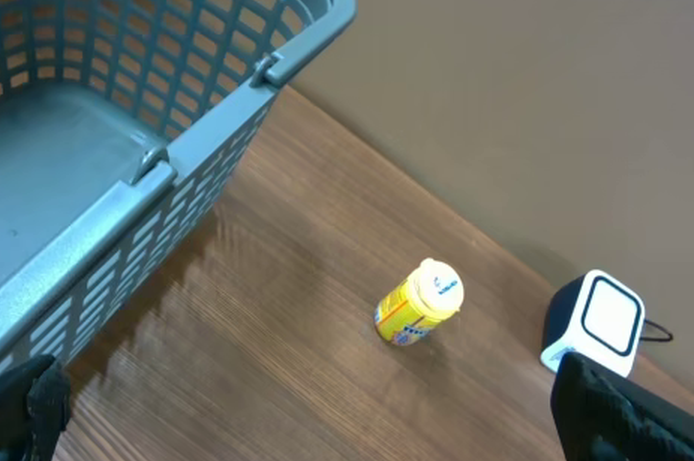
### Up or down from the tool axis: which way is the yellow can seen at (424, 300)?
Down.

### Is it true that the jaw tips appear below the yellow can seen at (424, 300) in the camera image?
Yes.

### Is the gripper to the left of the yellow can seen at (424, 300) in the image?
Yes.

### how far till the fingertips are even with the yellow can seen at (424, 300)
About 31.0 cm.

